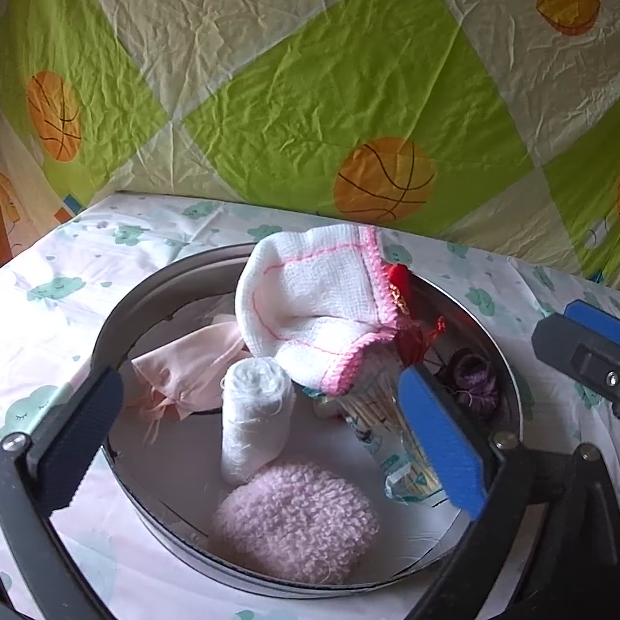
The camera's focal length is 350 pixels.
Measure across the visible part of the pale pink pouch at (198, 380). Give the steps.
Actual size ~ 4.5 cm
Edges: (176, 339), (213, 409)
Size in the image = sqrt((213 - 176)**2 + (409 - 339)**2) = 79 px
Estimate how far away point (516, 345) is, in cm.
29.8
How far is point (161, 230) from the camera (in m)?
0.458
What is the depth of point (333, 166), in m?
0.461
